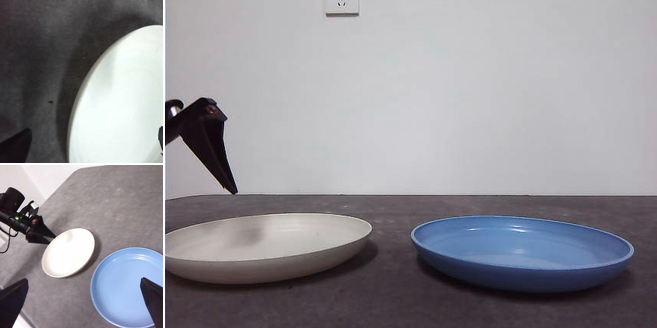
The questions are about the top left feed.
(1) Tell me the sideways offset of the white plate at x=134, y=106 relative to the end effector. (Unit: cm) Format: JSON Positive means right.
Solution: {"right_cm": 4.6}
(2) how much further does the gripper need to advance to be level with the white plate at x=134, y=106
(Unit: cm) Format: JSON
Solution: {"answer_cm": 8.2}
